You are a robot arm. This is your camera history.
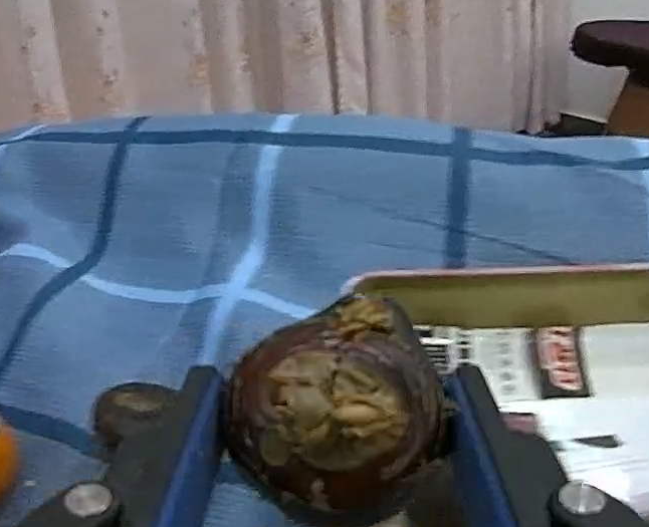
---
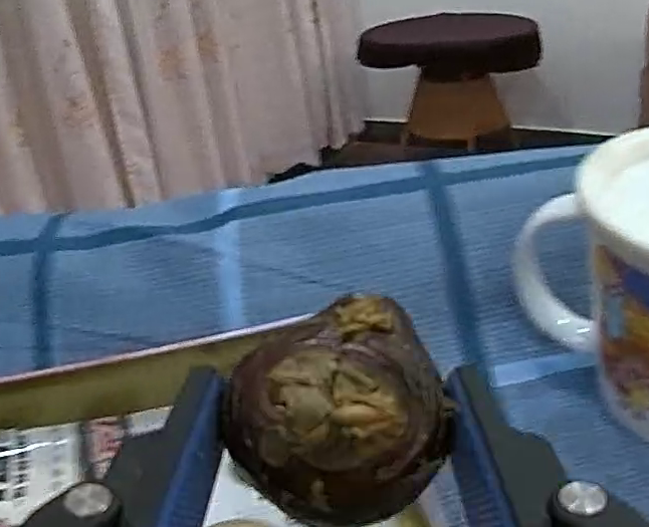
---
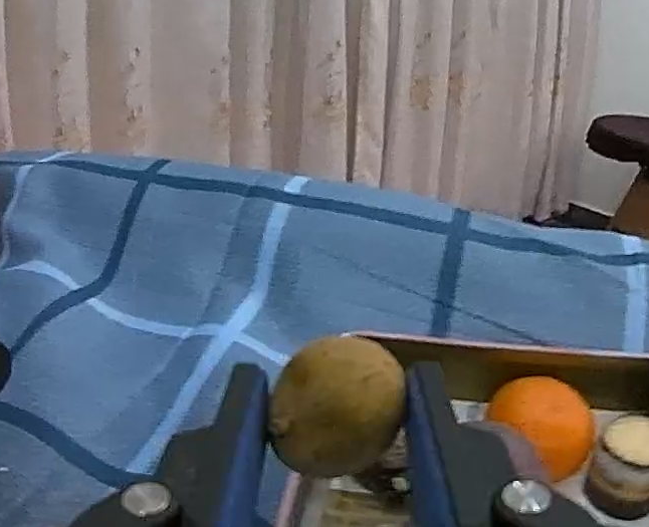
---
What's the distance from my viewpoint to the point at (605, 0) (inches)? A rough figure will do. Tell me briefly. 87 in, roughly.
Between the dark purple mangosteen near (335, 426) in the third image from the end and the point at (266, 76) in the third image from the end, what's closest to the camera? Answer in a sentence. The nearer one is the dark purple mangosteen near (335, 426) in the third image from the end.
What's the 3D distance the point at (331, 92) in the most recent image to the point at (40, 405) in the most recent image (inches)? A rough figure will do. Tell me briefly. Just about 49 in.
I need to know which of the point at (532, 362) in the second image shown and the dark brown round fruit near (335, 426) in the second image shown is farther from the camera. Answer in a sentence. The point at (532, 362) in the second image shown is deeper.
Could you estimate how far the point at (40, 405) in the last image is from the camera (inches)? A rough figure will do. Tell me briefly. 10 in from the camera.
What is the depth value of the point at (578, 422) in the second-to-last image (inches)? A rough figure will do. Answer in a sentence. The camera is 9 in from the point at (578, 422) in the second-to-last image.
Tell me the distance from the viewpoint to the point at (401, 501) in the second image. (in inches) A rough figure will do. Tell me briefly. 4 in, roughly.
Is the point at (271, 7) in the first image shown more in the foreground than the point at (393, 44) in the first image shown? Yes.
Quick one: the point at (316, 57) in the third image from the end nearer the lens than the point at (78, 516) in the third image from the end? No.
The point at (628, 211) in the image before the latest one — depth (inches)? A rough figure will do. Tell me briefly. Close to 7 in.
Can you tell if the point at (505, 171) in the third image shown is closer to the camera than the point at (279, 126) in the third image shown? No.
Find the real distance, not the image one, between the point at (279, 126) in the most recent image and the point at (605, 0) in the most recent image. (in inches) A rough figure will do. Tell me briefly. Roughly 66 in in a straight line.
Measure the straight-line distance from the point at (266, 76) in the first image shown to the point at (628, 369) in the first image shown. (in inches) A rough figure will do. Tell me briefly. Looks like 51 in.
